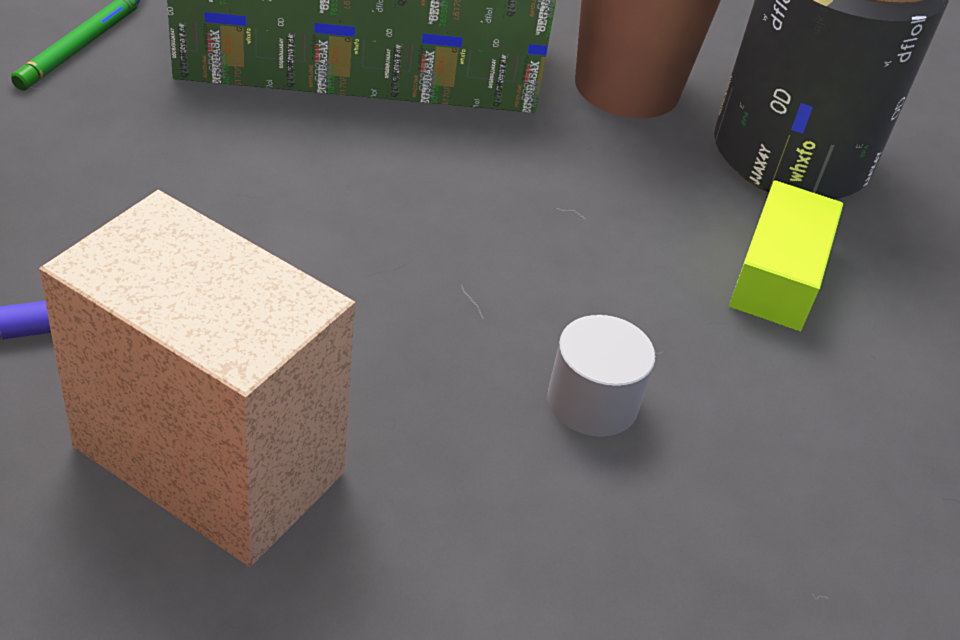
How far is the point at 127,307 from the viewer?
1.173ft

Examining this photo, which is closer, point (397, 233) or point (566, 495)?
point (566, 495)

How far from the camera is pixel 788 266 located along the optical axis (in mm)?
502

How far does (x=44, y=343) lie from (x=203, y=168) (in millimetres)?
122

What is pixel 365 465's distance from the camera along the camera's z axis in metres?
0.44

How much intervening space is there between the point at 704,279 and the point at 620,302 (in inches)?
1.73

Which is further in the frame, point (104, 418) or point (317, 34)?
point (317, 34)

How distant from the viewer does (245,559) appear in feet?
1.31

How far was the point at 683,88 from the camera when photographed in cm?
61.9

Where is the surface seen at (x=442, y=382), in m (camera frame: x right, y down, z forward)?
(-0.015, 0.024, 0.469)

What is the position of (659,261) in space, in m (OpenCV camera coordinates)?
(0.080, -0.026, 0.536)

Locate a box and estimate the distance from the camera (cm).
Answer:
(202,371), 34.5 cm

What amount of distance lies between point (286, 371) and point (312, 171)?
216 millimetres

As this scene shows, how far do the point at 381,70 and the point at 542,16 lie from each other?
8.3 cm

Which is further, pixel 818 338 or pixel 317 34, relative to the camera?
pixel 317 34

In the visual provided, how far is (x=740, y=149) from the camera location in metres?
0.57

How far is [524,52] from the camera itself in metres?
0.58

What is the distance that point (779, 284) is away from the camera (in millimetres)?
502
